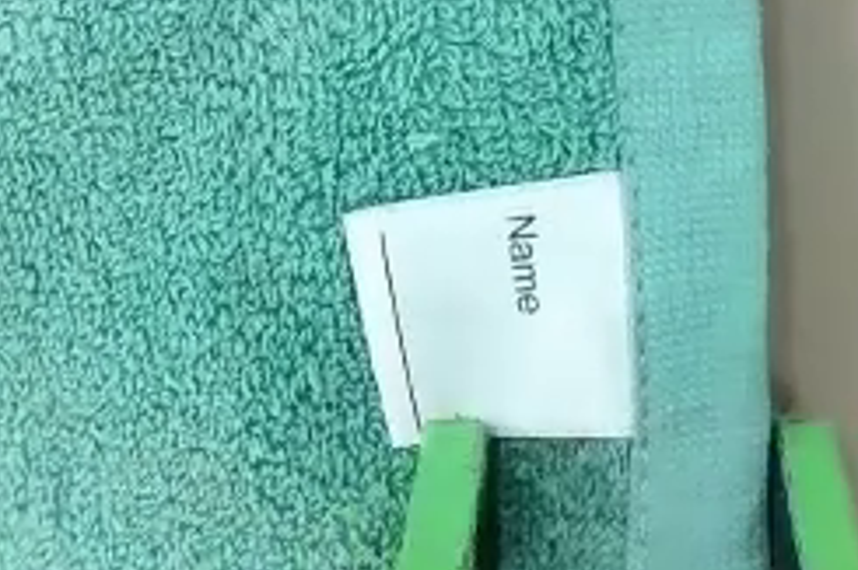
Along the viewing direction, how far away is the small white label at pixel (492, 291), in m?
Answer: roughly 0.144 m
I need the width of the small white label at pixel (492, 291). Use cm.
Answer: roughly 3.1 cm
